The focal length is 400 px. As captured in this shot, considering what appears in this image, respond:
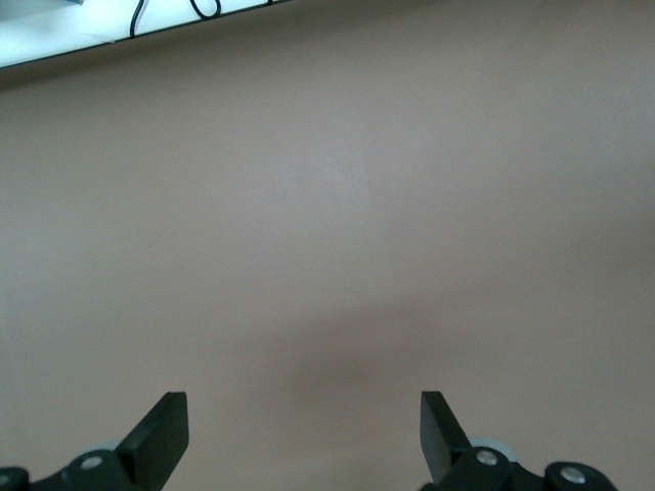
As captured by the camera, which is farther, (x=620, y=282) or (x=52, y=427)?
(x=52, y=427)

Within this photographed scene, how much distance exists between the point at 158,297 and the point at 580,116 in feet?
2.279

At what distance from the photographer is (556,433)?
1.983 feet

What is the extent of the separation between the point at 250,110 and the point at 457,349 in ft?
1.576

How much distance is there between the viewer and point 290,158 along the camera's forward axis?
0.599 metres

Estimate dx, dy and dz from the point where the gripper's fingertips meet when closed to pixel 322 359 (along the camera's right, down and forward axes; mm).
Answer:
(-2, 108, 451)

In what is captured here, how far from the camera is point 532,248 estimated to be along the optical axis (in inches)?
23.28

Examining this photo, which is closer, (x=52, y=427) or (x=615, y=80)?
(x=615, y=80)

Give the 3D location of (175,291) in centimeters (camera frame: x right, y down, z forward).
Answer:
(-24.3, 6.4, 61.9)

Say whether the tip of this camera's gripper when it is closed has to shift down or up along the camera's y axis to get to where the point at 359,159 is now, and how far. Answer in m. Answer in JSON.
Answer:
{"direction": "up", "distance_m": 0.199}

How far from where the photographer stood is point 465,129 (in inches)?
23.06

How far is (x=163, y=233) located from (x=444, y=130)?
456 millimetres

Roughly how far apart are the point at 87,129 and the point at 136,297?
27.1 cm

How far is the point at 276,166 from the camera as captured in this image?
0.601 metres

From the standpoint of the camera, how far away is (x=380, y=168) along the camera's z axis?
59.5 centimetres

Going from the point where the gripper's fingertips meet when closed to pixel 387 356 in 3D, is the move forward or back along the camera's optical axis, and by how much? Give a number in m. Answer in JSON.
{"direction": "forward", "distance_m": 0.446}

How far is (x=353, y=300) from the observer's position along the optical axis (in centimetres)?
60.7

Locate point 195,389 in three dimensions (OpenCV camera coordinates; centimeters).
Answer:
(-21.4, 22.1, 62.6)

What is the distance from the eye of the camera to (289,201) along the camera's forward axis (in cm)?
60.3

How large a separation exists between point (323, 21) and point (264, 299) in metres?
0.426

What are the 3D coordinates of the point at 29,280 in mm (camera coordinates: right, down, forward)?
(-482, 49, 628)

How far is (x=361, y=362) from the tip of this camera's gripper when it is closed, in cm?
46.5

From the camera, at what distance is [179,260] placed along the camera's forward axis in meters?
0.616

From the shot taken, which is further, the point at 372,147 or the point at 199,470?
the point at 199,470

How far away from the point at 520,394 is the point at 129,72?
776mm
